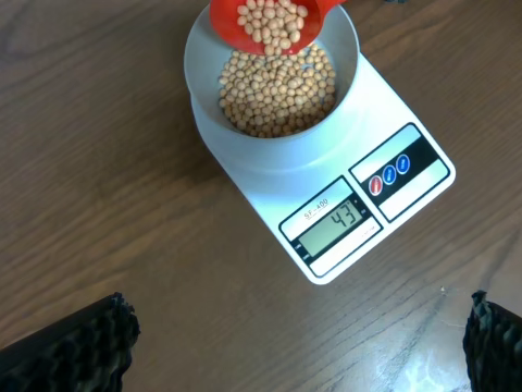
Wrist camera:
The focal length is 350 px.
Operator: how do i move the hand so it points straight at the scoop, left/right and up/down
Robot: left by 45mm and up by 68mm
Operator: Fingertips to the display: how far?
Robot: ~195mm
Operator: How far ahead along the tool axis is the scale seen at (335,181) from the TCP?
Robot: ~193mm
Operator: Is the gripper going to be short of the scoop even after moving 340mm in the direction it points? Write 1 for yes and 0 for no.
Robot: 0
Operator: For the next grasp on the scale, shift left or shift right?
Robot: right
